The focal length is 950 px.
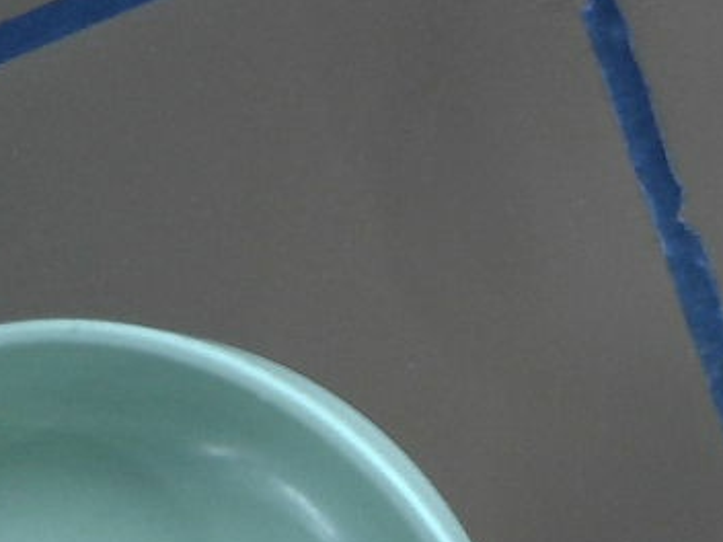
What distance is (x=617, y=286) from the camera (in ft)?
0.783

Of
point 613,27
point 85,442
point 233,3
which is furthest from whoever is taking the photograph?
point 233,3

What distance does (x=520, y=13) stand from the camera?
0.231 meters

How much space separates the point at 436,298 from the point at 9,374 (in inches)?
4.25

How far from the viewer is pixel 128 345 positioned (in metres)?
0.183

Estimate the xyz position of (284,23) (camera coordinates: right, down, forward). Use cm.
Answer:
(-2.0, -6.4, 24.6)

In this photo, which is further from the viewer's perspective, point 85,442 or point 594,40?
point 594,40

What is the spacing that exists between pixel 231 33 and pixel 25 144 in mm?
68

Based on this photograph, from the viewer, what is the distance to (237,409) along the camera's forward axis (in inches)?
7.46

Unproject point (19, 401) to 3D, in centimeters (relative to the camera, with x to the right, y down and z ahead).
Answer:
(-6.5, 2.5, 19.0)

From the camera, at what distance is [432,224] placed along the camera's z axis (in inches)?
9.73

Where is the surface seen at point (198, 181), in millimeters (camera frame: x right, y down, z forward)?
(-44, -24, 260)

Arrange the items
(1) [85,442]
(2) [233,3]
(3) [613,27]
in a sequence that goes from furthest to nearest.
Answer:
1. (2) [233,3]
2. (3) [613,27]
3. (1) [85,442]

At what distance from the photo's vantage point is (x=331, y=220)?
0.831ft

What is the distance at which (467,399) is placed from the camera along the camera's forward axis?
0.834 feet

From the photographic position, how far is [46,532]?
0.651ft

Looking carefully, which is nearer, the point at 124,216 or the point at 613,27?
the point at 613,27

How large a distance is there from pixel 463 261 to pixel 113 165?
0.099 meters

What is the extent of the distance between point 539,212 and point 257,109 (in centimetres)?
7.9

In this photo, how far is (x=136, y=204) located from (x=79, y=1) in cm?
5.6

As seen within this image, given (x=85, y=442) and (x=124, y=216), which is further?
(x=124, y=216)

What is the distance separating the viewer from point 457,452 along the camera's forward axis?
0.258 metres

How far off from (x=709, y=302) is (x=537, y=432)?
5.6 centimetres
